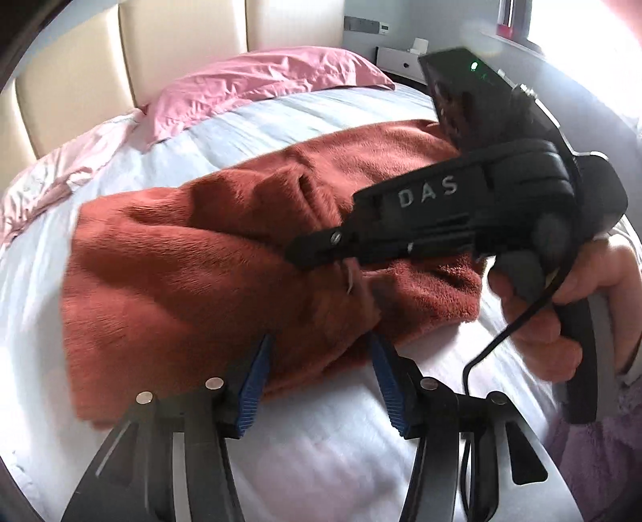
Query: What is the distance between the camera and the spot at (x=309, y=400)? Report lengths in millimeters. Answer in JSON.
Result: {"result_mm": 157}
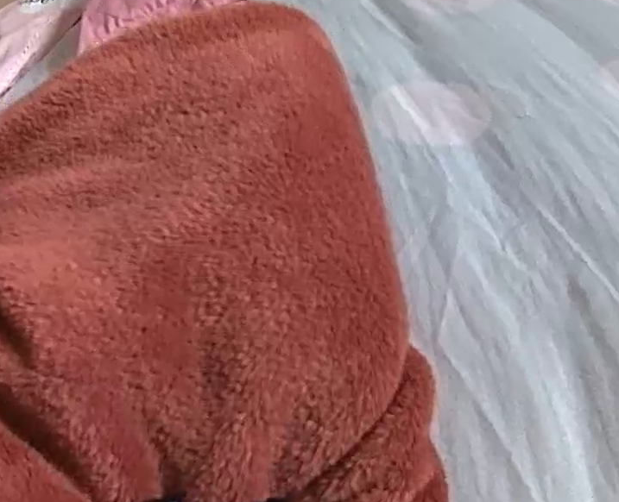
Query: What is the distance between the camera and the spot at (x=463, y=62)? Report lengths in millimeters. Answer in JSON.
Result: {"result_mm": 325}
